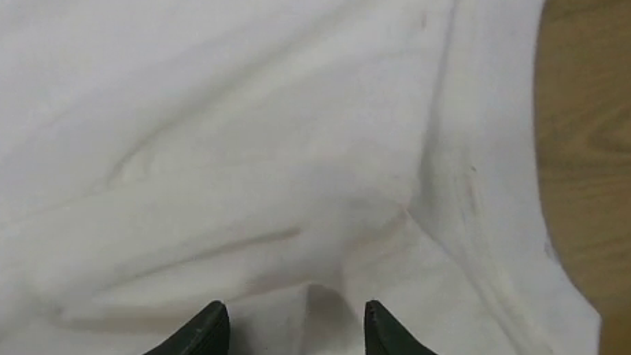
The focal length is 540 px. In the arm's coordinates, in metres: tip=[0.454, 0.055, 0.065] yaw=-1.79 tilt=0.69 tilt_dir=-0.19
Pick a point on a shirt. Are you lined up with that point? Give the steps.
Shirt: at (217, 91)
Spot straight below the gripper: (301, 272)
Gap right in the image: about -0.028 m
Gap up in the image: about 0.065 m
Image right, in the arm's axes = (cos(yaw), sin(yaw)) = (cos(-1.79), sin(-1.79)) = (-0.217, -0.976)
Image up, in the arm's axes = (-sin(yaw), cos(yaw)) = (0.976, -0.217)
Move = gap right * image right + gap up * image up = -0.028 * (-0.217, -0.976) + 0.065 * (0.976, -0.217) = (0.070, 0.013) m
Target = tip + move = (0.454, 0.055) + (0.070, 0.013) = (0.524, 0.068) m
Length of the move = sqrt(0.070^2 + 0.013^2) = 0.071 m
Lined up (within 0.02 m)? 0.071 >= 0.02, so no
